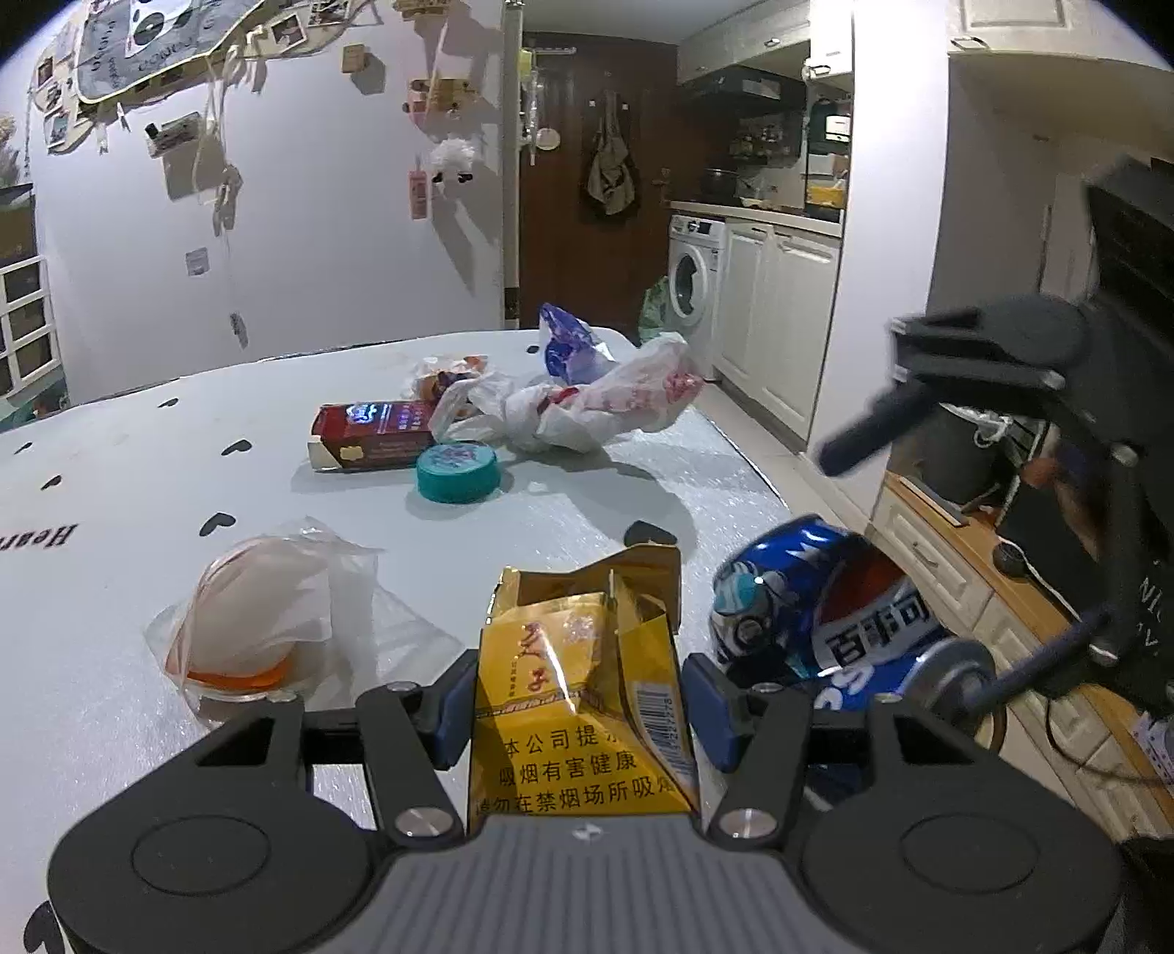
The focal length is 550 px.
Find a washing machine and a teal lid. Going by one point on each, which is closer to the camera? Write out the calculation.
Washing machine: pixel (690, 287), depth ≈ 262.0 cm
Teal lid: pixel (459, 473), depth ≈ 30.1 cm
Comparison: 30.1 < 262.0
Closer to the camera: teal lid
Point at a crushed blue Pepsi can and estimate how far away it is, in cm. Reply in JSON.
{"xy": [821, 616], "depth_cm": 18.1}
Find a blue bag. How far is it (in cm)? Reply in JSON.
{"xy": [565, 344], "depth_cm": 43.2}
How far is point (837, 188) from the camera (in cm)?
143.4
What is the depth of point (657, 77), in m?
2.37
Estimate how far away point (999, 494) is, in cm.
124.8
